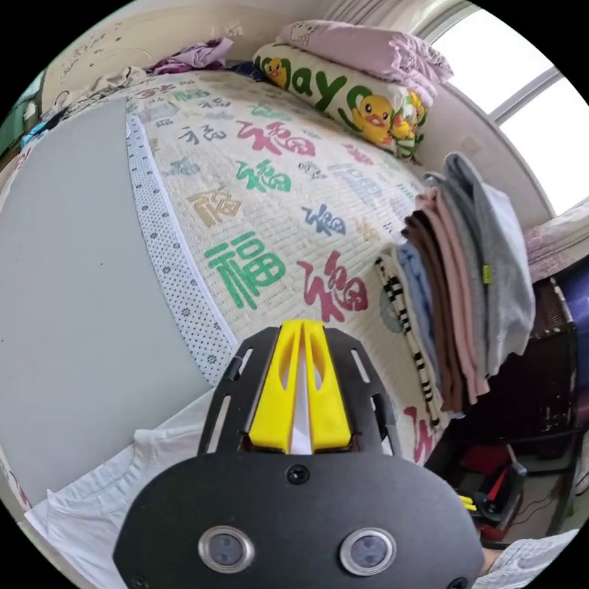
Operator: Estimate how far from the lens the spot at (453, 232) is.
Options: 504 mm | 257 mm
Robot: 257 mm
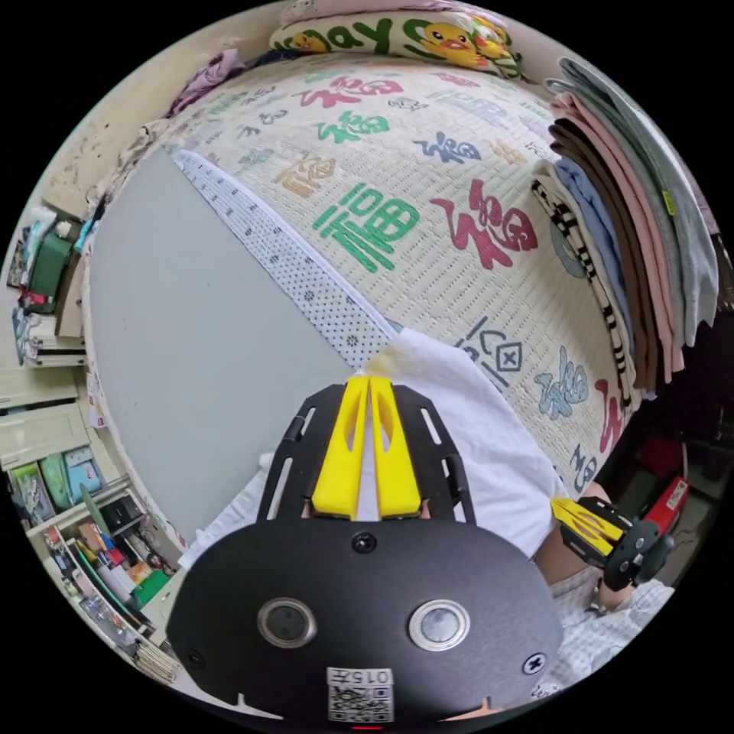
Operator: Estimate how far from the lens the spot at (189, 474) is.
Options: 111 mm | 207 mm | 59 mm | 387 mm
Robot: 207 mm
